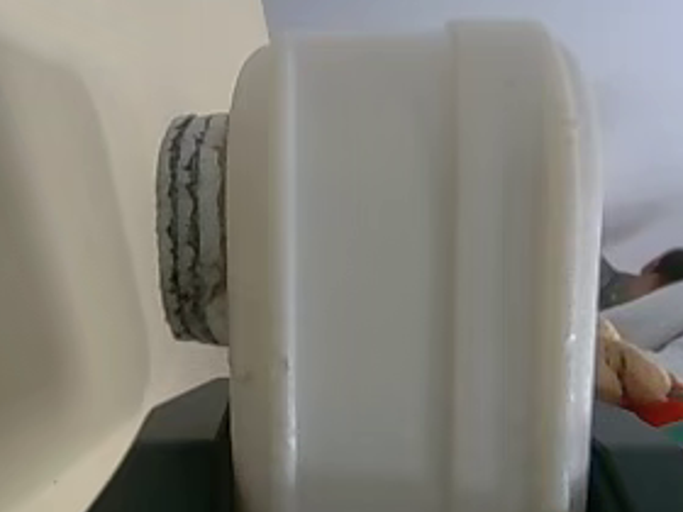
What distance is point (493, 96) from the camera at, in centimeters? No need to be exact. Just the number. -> 7
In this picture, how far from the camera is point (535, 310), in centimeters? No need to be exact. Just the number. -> 7
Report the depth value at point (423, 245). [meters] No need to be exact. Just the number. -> 0.07
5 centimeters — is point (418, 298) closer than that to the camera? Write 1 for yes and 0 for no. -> 0
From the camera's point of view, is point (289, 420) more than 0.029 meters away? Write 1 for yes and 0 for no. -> 1
